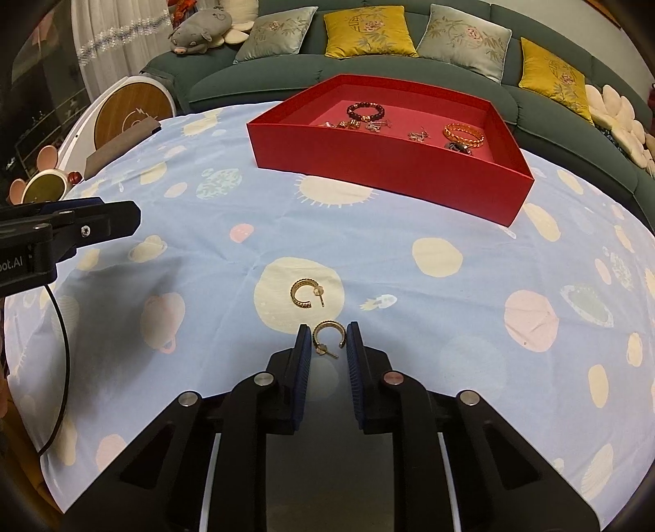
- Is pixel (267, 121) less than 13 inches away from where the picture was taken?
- yes
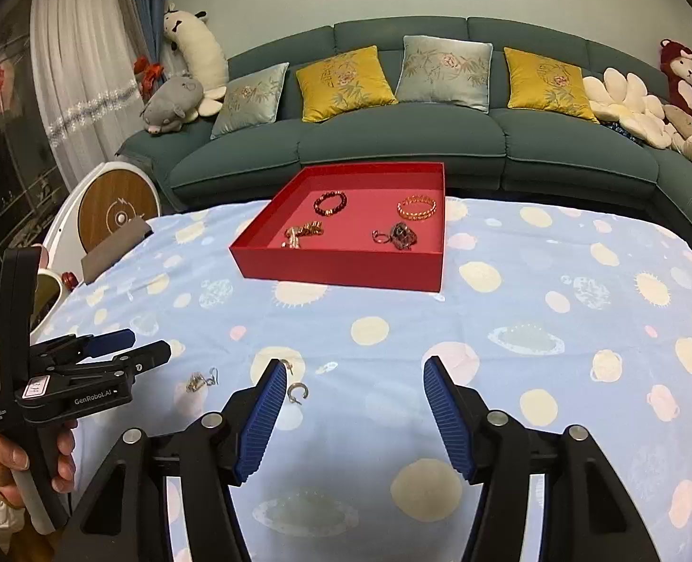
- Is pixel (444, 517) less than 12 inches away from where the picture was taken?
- yes
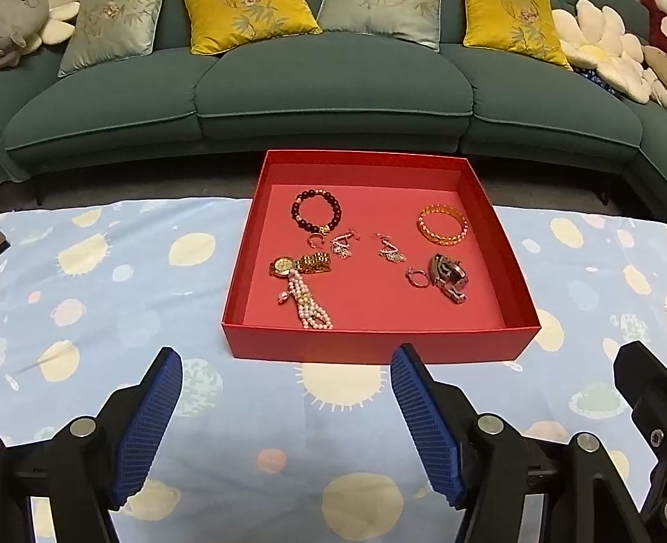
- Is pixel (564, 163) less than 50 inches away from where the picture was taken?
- yes
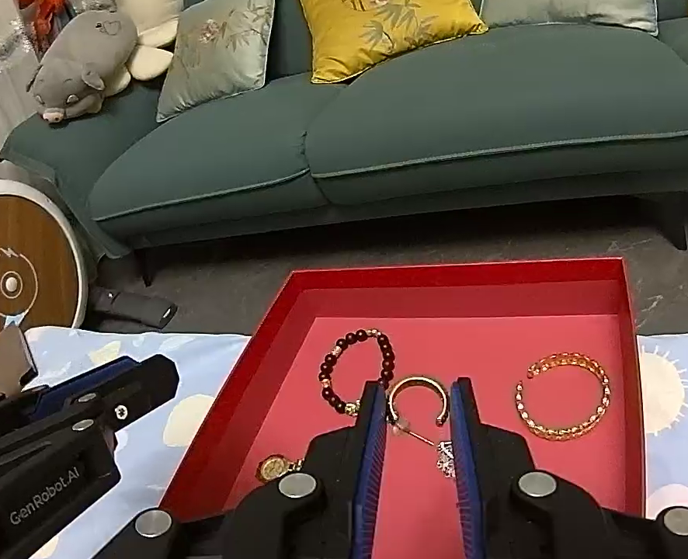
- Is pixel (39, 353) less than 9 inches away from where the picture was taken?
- no
